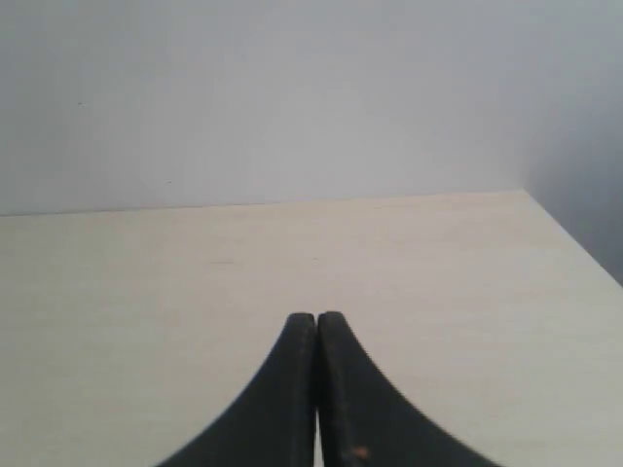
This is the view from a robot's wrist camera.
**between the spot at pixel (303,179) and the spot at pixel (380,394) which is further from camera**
spot at pixel (303,179)

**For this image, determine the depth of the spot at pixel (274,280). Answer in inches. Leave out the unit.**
22.4

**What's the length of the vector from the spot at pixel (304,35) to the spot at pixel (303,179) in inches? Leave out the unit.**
8.1

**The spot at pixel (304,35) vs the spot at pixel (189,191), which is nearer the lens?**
spot at pixel (304,35)

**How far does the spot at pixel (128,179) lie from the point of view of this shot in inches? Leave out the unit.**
27.2

